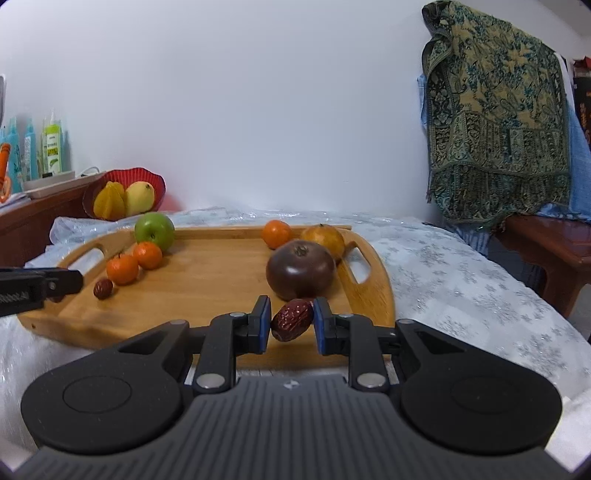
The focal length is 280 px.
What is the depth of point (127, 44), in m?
0.56
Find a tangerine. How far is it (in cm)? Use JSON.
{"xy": [276, 233], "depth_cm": 35.3}
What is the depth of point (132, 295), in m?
0.25
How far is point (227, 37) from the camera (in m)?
0.58
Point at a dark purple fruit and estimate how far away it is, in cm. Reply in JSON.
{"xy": [301, 270], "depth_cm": 23.5}
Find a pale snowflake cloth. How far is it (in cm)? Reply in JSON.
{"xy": [462, 281], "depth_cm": 29.8}
